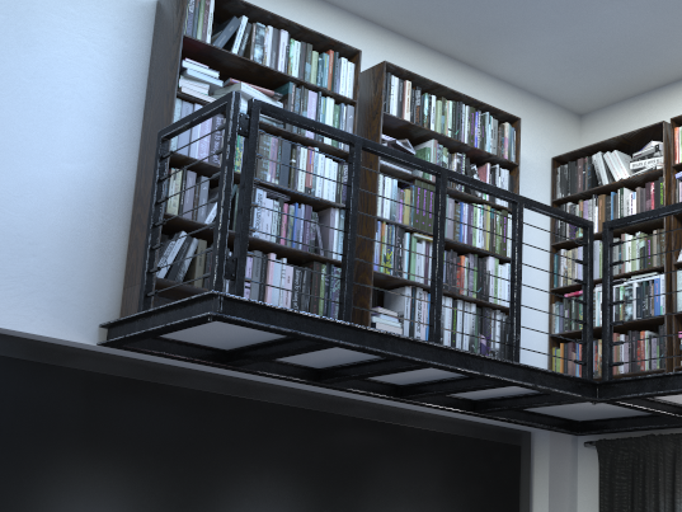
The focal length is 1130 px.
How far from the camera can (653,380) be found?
529 cm

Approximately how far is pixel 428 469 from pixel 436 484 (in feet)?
0.32

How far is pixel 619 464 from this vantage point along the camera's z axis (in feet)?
20.8

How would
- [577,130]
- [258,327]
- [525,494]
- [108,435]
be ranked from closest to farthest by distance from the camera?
[258,327]
[108,435]
[525,494]
[577,130]

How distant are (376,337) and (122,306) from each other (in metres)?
1.17

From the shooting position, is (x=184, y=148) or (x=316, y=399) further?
(x=316, y=399)

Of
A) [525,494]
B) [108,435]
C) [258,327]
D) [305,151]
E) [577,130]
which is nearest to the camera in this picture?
[258,327]

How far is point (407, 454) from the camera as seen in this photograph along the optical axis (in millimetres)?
6071

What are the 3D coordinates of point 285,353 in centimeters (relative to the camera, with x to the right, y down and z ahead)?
(-24, 43, 492)

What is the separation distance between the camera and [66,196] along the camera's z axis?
500 centimetres

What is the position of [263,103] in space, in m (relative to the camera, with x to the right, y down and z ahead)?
(-0.31, -0.62, 4.59)

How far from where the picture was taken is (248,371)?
5.34 metres

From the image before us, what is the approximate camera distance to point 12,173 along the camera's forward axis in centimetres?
486

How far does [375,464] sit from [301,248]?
130cm

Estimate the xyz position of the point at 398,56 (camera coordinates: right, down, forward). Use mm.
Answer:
(326, -1134, 6419)

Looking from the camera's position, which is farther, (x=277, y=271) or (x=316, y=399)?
(x=316, y=399)

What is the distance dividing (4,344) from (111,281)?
0.54 m

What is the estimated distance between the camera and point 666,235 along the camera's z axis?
6229mm

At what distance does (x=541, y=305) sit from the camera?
6.78 metres

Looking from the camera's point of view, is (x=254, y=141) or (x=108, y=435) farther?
(x=108, y=435)

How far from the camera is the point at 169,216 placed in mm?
4971

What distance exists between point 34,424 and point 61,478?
26 cm

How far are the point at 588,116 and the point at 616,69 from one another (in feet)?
2.15
